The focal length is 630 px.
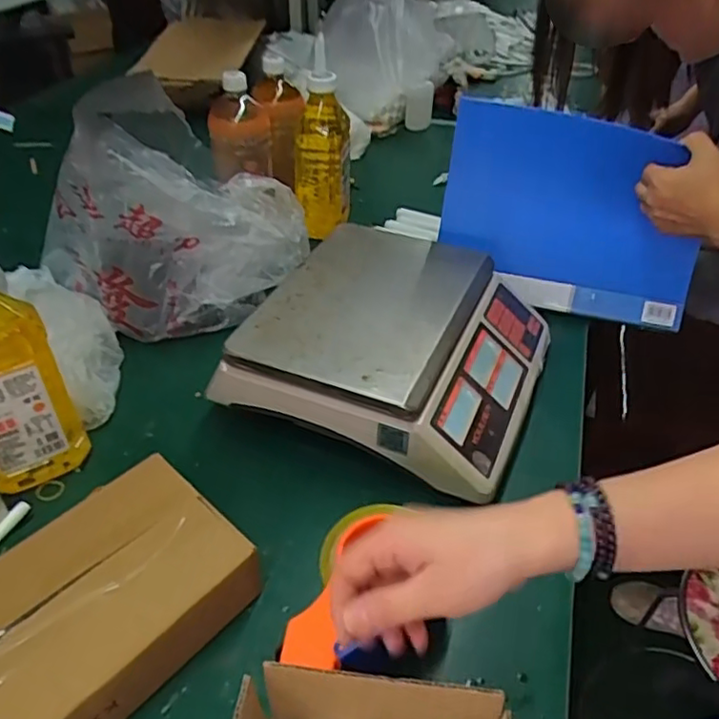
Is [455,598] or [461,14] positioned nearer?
[455,598]

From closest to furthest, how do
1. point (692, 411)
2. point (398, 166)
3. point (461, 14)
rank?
point (398, 166), point (692, 411), point (461, 14)

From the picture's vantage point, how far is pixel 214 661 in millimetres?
476

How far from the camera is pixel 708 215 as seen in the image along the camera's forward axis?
2.120ft

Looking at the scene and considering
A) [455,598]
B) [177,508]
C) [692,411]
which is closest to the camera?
[455,598]

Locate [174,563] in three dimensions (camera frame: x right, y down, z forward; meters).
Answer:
(-0.135, 0.149, 0.462)

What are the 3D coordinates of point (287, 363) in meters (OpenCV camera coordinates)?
(-0.065, 0.004, 0.573)

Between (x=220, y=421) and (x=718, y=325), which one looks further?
(x=718, y=325)

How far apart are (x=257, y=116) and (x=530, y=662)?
27.77 inches

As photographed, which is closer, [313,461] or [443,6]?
[313,461]

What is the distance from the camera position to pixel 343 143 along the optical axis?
891 mm

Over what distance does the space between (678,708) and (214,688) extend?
932mm

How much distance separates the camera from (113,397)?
668 millimetres

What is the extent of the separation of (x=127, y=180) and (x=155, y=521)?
0.359 metres

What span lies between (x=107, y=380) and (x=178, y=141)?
0.329 metres

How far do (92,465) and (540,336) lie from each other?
0.508 m

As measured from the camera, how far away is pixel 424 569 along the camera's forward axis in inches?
12.72

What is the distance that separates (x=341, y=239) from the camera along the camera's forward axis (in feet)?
2.447

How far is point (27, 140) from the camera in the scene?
122.3cm

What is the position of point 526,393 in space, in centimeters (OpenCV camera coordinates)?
(18.1, 3.7, 68.4)

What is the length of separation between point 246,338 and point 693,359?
41.13 inches

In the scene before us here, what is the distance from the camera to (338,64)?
1221 millimetres

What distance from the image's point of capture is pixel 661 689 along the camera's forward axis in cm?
107.5
